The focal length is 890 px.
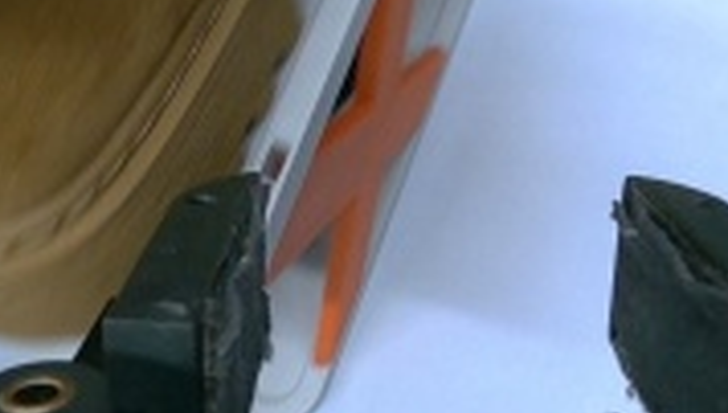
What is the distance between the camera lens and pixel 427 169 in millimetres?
385

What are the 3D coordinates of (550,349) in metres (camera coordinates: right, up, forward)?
(0.075, -0.058, 0.360)

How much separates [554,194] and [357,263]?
0.09 metres

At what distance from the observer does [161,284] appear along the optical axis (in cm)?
7.6

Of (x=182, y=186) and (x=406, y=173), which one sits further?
(x=406, y=173)

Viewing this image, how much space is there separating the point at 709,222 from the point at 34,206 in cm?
11.9

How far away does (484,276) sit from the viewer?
1.214 ft

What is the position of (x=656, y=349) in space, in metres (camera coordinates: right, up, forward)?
(0.029, -0.014, 0.089)

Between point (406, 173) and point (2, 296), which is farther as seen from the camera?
point (406, 173)

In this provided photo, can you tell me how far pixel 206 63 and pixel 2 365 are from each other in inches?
10.02

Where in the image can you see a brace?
(378,145)

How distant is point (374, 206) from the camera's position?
33.5 centimetres

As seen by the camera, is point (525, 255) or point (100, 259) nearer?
point (100, 259)

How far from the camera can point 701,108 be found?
15.12 inches

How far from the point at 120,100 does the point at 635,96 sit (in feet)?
0.92

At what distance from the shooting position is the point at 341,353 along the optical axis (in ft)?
1.20

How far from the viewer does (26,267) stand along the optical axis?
166 mm

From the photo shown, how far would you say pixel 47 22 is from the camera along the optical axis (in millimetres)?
151
